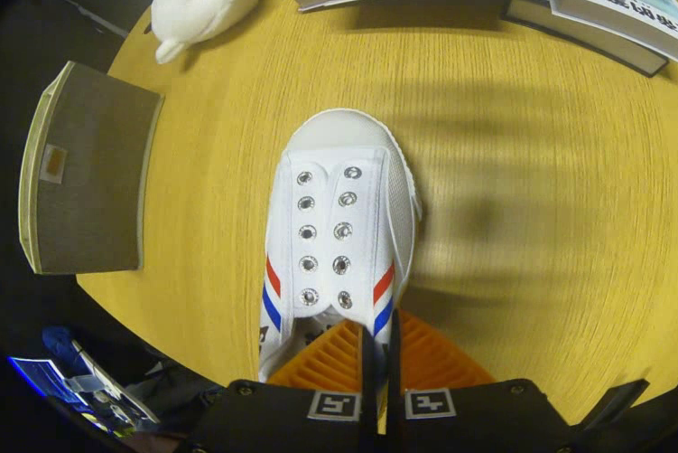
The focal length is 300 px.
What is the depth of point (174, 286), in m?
0.269
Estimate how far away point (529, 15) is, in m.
0.200
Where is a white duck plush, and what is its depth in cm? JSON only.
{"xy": [195, 22], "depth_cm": 22.6}
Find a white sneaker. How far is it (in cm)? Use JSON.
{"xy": [343, 198], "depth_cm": 13.9}
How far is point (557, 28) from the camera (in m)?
0.199
